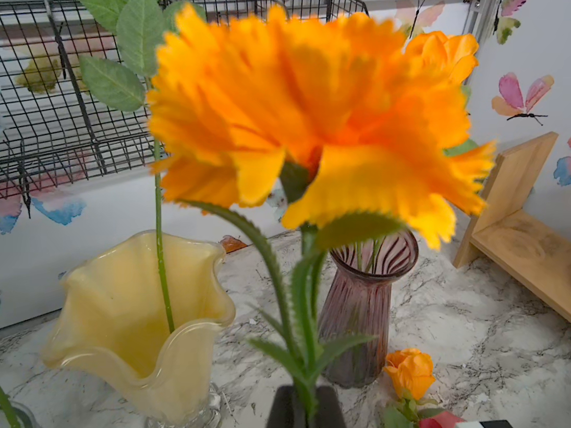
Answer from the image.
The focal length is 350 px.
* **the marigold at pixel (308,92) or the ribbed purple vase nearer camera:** marigold
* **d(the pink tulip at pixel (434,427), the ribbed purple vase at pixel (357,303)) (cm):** 16.6
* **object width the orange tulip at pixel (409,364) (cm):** 5.4
